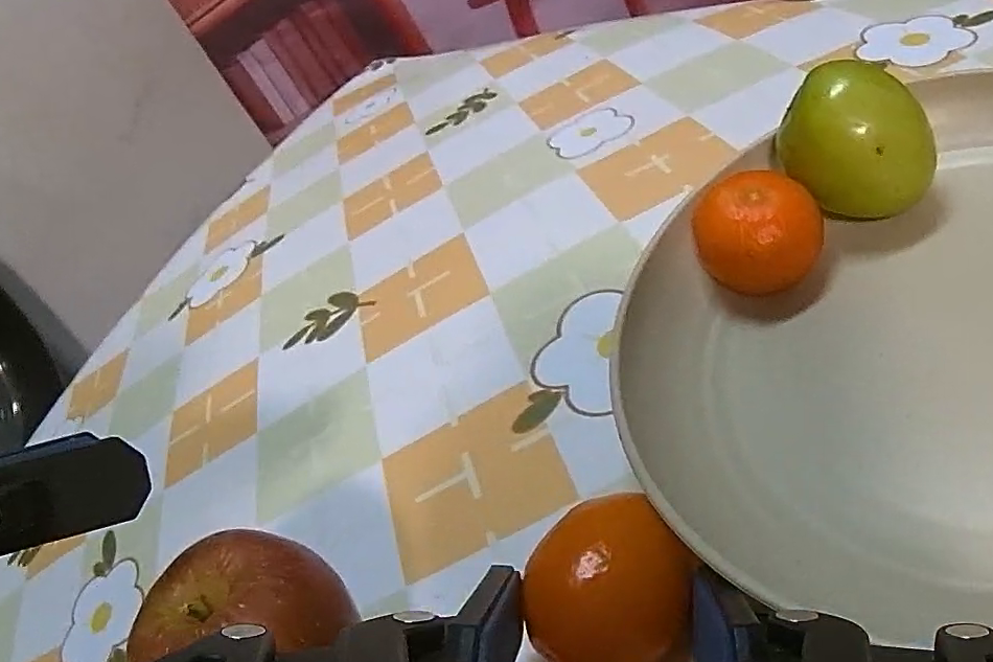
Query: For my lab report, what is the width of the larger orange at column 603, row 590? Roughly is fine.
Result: 3 cm
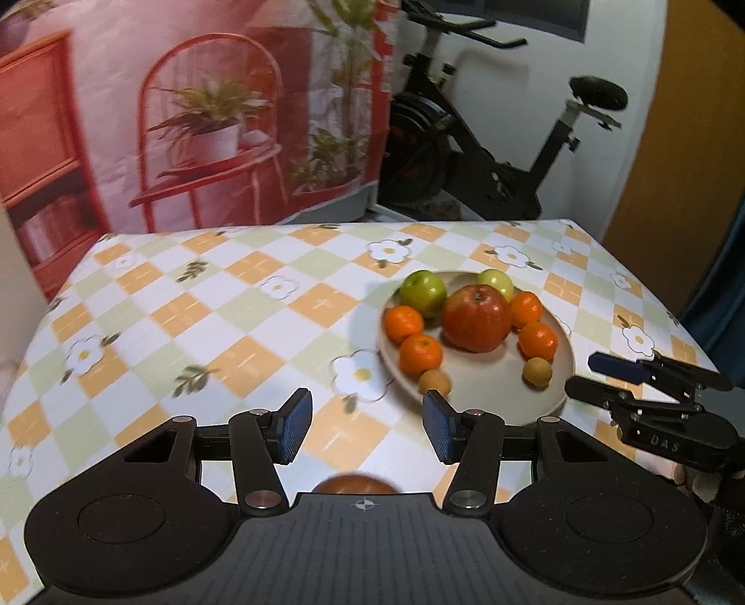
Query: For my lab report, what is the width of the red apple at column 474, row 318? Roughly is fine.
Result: 6 cm
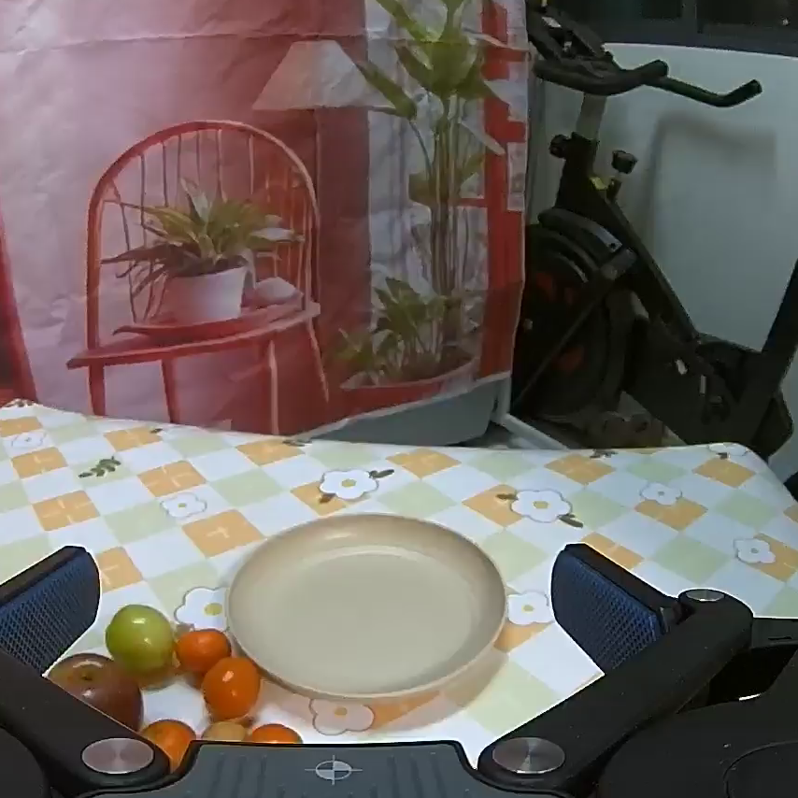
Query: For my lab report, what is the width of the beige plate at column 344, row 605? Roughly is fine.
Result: 19 cm
